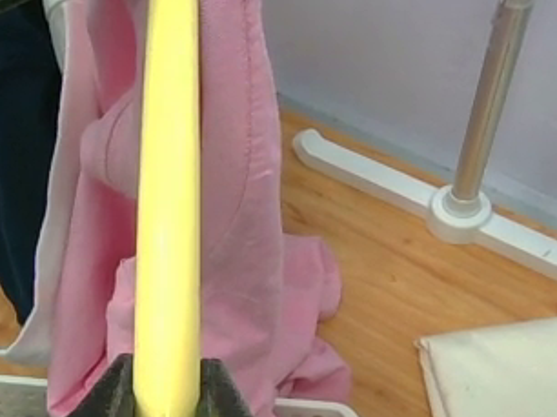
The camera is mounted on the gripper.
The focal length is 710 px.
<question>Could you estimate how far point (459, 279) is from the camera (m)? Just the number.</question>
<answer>0.673</answer>
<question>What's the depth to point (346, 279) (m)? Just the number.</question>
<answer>0.668</answer>
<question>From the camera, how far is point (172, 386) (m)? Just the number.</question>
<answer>0.113</answer>
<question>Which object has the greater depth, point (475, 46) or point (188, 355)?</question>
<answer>point (475, 46)</answer>
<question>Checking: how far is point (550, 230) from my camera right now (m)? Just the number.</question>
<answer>0.716</answer>
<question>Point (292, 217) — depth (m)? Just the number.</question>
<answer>0.724</answer>
